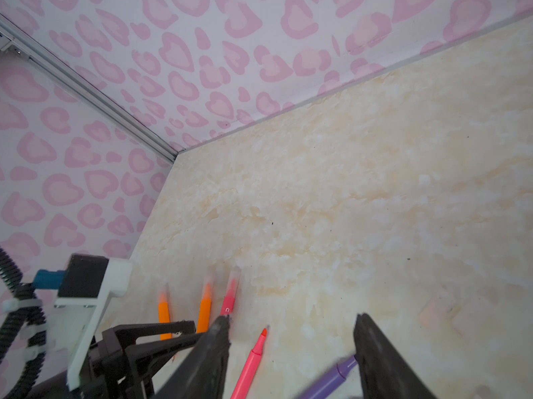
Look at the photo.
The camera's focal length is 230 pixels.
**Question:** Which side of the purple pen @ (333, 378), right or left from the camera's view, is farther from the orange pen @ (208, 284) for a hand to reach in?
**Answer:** right

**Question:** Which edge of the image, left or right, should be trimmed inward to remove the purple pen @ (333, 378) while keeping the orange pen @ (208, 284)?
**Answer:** right

